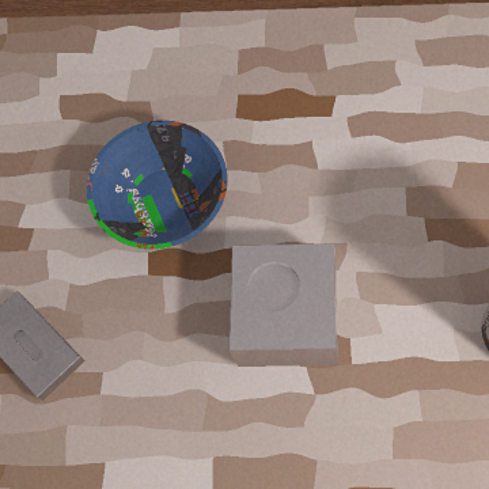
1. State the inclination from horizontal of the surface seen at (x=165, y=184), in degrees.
0
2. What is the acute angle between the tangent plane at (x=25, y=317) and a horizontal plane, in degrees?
0
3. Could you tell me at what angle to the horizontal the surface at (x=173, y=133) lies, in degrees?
55
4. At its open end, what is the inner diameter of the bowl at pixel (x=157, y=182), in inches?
3.3
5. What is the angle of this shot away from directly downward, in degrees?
22
